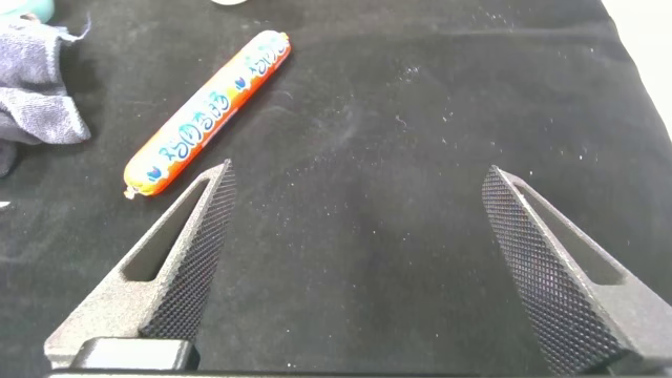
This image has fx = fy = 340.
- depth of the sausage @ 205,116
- around 239 millimetres
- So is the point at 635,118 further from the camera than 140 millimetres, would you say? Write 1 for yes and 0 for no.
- 1
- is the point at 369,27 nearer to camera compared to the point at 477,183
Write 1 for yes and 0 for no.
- 0
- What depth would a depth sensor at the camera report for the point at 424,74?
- around 279 millimetres
